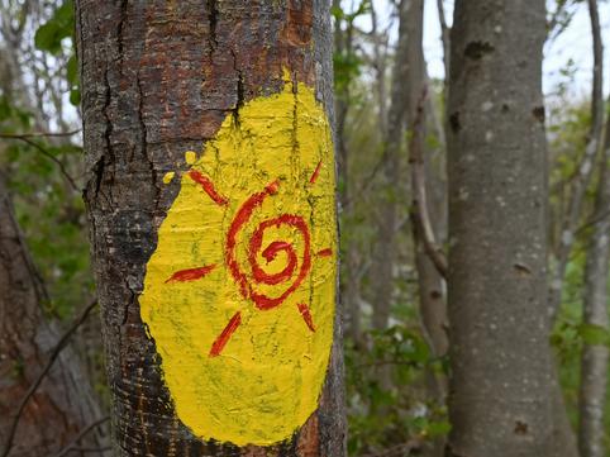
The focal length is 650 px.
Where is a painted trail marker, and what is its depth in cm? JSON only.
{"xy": [249, 274], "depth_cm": 43.6}
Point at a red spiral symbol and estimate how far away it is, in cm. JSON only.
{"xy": [267, 252], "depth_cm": 43.8}
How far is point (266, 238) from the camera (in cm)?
43.7
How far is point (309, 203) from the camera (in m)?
0.452
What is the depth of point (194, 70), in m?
0.418
